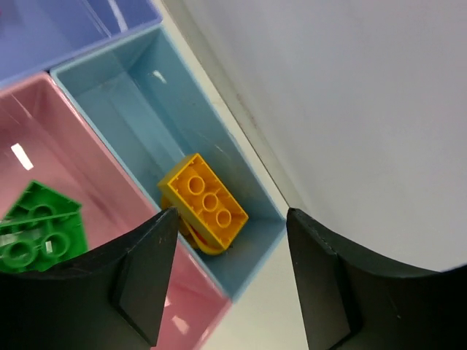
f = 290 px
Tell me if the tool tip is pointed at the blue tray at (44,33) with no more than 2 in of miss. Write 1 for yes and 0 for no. 0
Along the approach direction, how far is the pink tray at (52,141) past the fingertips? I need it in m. 0.059 m
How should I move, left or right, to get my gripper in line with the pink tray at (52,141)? left
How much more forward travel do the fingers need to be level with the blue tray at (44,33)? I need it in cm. 11.9 cm
